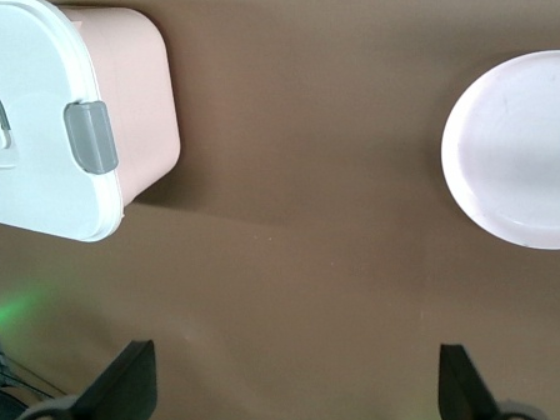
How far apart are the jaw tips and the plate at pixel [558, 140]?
35 centimeters

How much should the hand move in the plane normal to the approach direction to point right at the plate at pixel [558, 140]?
21 centimeters right / 6 centimeters up

